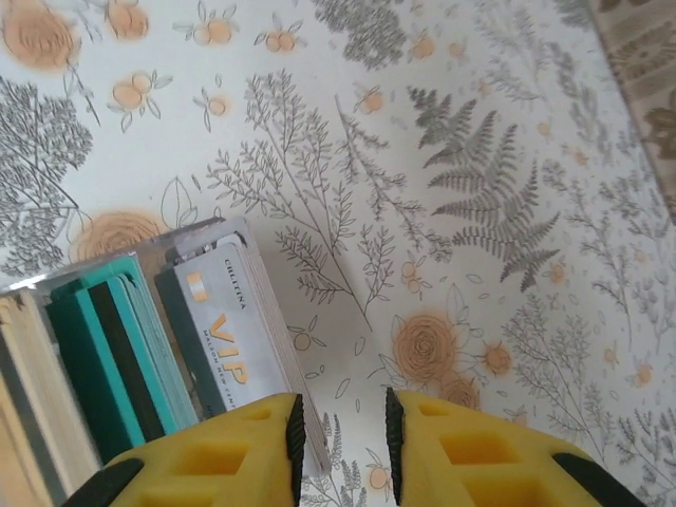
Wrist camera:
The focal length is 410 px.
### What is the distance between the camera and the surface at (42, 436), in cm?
13.8

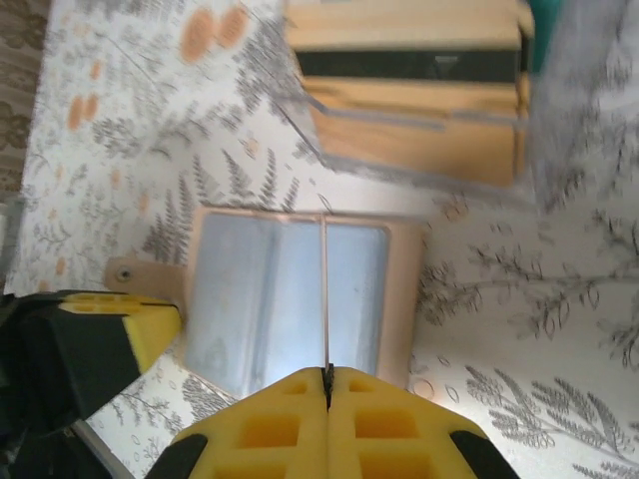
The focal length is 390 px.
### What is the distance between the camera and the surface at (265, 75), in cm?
23.0

